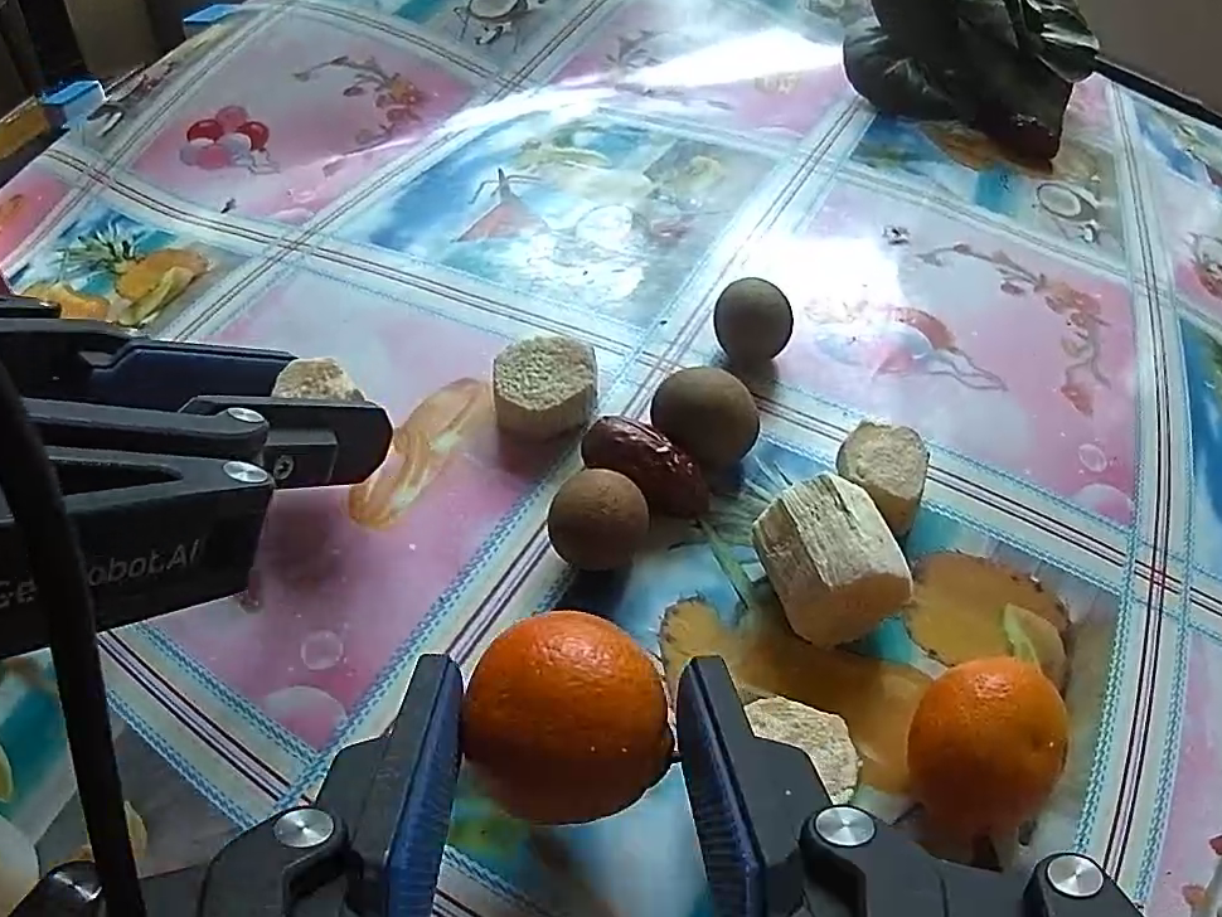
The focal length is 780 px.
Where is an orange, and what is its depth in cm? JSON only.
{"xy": [567, 733], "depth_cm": 11.1}
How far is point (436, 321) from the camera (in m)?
0.232
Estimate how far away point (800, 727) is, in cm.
13.4
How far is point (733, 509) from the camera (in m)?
0.183
